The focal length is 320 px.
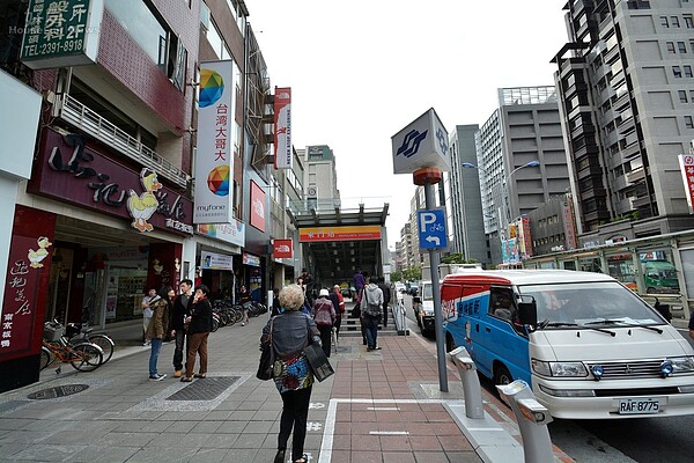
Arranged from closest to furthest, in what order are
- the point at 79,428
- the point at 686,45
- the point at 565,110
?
1. the point at 79,428
2. the point at 686,45
3. the point at 565,110

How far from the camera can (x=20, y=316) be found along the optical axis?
5.84 metres

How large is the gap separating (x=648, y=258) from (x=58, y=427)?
16.5 m

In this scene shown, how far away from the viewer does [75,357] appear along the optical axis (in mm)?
6996

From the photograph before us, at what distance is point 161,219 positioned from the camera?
9.84 metres

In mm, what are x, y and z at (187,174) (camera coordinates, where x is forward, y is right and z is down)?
(12148, -5976, -2151)

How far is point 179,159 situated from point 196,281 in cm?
455

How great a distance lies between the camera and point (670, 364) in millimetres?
3564

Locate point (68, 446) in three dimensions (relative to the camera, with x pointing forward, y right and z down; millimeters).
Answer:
(3820, -3287, 2535)

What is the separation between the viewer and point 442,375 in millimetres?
5316

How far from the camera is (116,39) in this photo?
28.1 ft

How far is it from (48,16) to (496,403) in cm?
1055

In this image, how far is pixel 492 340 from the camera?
202 inches

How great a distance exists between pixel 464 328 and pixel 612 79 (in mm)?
42563

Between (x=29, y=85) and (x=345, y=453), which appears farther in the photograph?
(x=29, y=85)

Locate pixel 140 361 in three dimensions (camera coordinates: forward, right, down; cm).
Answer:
(804, -513, 324)

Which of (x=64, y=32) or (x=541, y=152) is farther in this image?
(x=541, y=152)

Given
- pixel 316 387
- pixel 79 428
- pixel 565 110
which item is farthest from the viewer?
pixel 565 110

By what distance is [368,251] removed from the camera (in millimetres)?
24328

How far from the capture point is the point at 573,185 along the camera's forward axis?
129ft

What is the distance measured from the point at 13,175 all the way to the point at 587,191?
46489mm

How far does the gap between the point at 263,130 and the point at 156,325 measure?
717 inches

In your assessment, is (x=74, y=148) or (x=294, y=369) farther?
(x=74, y=148)
